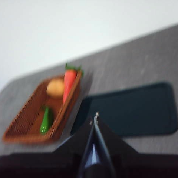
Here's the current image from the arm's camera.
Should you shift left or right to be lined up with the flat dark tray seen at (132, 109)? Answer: For the flat dark tray seen at (132, 109), it's right.
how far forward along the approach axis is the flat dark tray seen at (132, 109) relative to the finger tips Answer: About 27.0 cm, forward only.
